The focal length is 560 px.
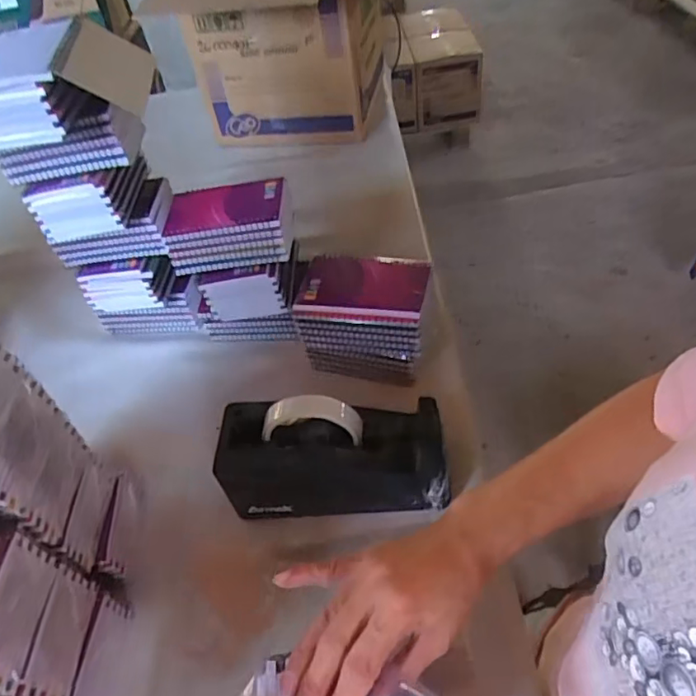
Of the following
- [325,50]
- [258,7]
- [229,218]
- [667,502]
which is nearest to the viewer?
[667,502]

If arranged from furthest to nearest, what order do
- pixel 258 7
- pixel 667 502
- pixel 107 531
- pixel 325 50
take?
pixel 325 50, pixel 258 7, pixel 107 531, pixel 667 502

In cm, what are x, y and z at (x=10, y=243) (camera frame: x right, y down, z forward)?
(-73.0, -22.6, 122.1)

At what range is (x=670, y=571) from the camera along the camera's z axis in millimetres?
235

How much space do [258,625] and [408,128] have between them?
209.9cm

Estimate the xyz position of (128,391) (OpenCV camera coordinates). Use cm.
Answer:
(-27.6, 5.4, 70.8)

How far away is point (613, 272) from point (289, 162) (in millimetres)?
1238

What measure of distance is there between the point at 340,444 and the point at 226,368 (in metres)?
0.259

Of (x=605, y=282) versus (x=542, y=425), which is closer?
(x=542, y=425)

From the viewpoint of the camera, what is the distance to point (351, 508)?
520mm

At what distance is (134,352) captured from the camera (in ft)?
2.358

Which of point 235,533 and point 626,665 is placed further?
point 235,533

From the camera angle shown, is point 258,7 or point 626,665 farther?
point 258,7

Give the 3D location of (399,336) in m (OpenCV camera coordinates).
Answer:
(0.051, -0.012, 0.559)

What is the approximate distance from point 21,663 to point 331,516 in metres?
0.258

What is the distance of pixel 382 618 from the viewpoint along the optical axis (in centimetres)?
31.4

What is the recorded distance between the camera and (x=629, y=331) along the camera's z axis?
1637 mm

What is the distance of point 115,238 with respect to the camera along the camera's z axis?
0.632 m

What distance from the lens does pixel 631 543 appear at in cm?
25.6

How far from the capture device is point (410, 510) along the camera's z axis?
1.705ft

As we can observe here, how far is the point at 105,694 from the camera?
0.449 m

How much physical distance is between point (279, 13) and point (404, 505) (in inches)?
26.50

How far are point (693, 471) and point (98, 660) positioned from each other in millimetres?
464
